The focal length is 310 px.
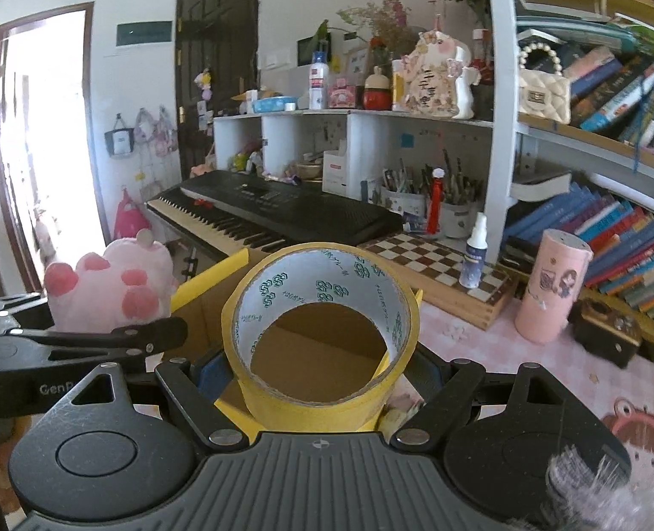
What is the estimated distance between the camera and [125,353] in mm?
113

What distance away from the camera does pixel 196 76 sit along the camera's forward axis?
1.74 m

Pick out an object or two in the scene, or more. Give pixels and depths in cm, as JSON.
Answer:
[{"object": "tape roll", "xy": [321, 326], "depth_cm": 40.8}, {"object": "cardboard box", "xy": [210, 310], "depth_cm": 37.4}]

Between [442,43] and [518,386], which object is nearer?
[518,386]

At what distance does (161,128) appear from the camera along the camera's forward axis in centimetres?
201.5

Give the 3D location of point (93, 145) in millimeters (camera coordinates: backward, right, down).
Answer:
(-1715, -1659, -869)

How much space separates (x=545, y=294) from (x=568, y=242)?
0.270ft

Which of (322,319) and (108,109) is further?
(108,109)

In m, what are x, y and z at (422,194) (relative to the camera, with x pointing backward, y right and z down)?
(-0.787, 0.247, -0.183)

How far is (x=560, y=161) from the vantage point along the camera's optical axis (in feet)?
1.90

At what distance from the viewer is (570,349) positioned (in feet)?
1.25

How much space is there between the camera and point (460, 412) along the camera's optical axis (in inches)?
2.53

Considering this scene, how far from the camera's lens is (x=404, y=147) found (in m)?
0.92

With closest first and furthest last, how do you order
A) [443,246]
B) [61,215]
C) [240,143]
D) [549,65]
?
[549,65], [443,246], [240,143], [61,215]

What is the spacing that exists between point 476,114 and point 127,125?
2304mm

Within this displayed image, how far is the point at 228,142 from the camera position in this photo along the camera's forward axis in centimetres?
130.1

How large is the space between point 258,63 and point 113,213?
158.4cm

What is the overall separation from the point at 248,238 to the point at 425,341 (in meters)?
0.47
